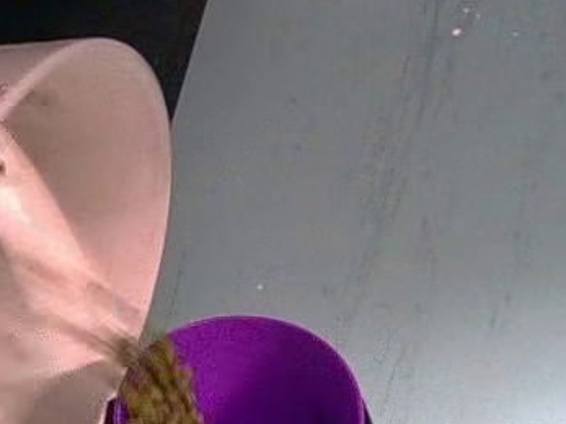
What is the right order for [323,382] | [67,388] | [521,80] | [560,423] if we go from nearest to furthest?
1. [323,382]
2. [67,388]
3. [560,423]
4. [521,80]

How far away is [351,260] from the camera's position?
70.2 cm

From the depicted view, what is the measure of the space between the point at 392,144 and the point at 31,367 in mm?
559

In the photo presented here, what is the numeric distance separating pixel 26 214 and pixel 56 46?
10.3 centimetres

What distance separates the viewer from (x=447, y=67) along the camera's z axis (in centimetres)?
72.5

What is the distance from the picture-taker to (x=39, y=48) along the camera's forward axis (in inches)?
5.36

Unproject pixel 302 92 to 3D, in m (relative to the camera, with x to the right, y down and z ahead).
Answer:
(0.021, -0.137, 0.736)

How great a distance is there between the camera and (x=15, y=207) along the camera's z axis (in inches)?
8.71

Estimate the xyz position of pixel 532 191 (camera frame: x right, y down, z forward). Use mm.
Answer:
(252, -22, 697)

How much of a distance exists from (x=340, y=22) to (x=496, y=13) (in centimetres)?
16.7

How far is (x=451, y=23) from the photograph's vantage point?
0.732 metres

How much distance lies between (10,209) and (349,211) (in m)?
0.517

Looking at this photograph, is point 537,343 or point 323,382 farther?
point 537,343

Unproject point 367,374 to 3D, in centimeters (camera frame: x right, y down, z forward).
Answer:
(8.5, 16.6, 68.4)

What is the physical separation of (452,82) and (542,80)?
0.293 feet

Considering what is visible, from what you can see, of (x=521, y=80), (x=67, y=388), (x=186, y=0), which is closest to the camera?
(x=67, y=388)

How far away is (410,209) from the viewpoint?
27.75 inches

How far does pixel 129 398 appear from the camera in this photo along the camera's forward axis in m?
0.149

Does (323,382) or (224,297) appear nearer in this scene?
(323,382)

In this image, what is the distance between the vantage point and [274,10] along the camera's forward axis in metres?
0.755

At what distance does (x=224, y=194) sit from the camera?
727 millimetres

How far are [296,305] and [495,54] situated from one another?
34.5cm
